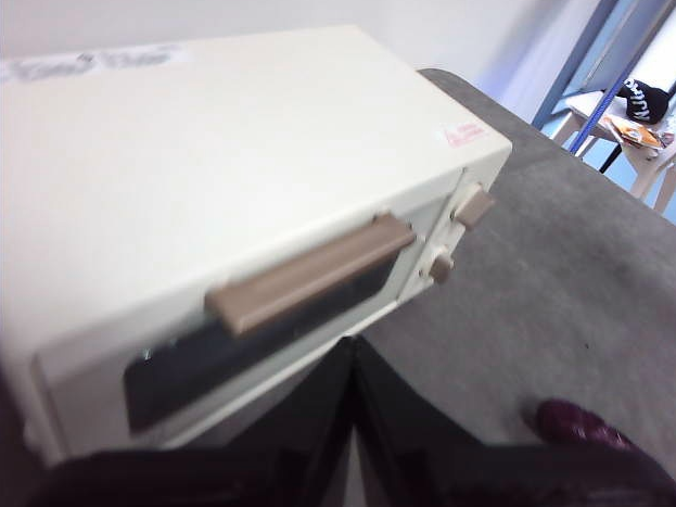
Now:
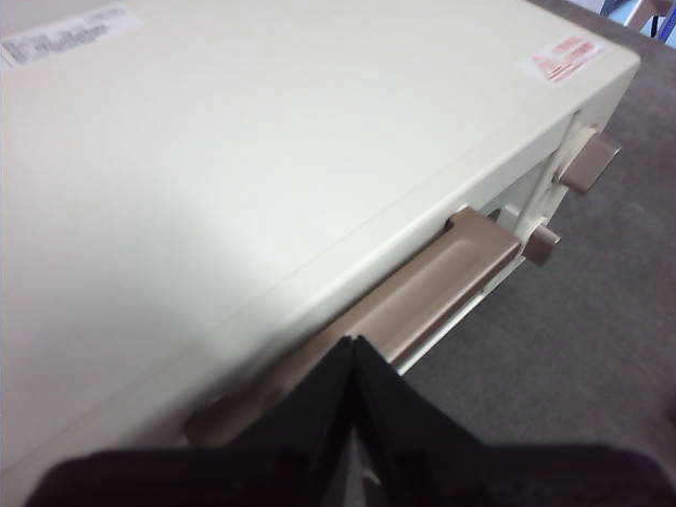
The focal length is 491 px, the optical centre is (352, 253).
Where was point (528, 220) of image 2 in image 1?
[433, 246]
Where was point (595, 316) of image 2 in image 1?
[478, 335]
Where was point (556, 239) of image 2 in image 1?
[451, 264]
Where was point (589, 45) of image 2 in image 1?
[481, 129]
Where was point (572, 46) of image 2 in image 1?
[470, 128]
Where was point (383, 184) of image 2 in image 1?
[337, 184]
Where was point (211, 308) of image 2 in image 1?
[226, 229]
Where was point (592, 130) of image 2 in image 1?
[478, 186]
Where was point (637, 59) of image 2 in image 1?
[510, 143]
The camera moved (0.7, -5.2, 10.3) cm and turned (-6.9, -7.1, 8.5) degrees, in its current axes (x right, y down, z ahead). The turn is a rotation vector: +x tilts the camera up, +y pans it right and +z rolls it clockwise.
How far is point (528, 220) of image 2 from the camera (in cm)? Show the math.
In image 1: (433, 246)
Lens distortion: small
Corrected for the turn = (433, 246) rotated by (6.9, 7.1, -8.5) degrees = (492, 168)
Disparity in y = 168 - 220 = -52 px
Pixels from centre = 168 - 253 = -85 px
Depth = (focal length * move down - pixels from centre * move ahead) / disparity = (491 * (-5.2) - (-85) * 10.3) / (-52) = (-2553.2 - (-875.5)) / (-52) = -1677.7 / (-52) = 32.3 cm
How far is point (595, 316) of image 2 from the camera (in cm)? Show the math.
In image 1: (478, 335)
Lens distortion: small
Corrected for the turn = (478, 335) rotated by (6.9, 7.1, -8.5) degrees = (550, 253)
Disparity in y = 253 - 316 = -63 px
Pixels from centre = 253 - 253 = 0 px
Depth = (focal length * move down - pixels from centre * move ahead) / disparity = (491 * (-5.2) - 0 * 10.3) / (-63) = (-2553.2 - 0) / (-63) = -2553.2 / (-63) = 40.5 cm
